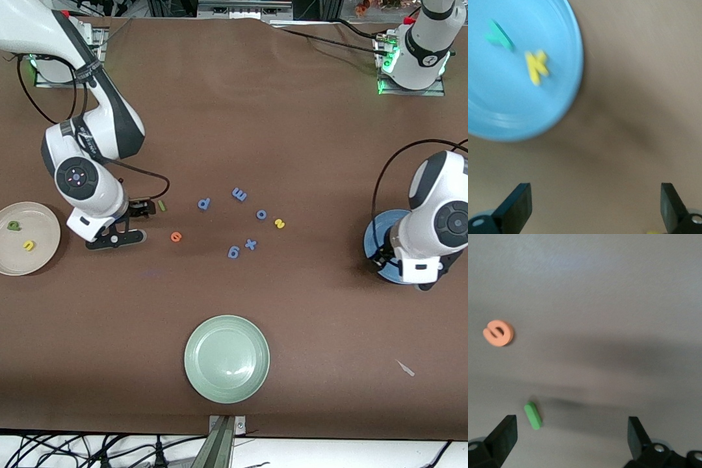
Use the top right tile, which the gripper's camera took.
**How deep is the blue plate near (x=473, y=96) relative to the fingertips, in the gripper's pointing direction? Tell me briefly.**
Still 0.101 m.

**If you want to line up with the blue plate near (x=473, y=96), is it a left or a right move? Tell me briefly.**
Left, I think.

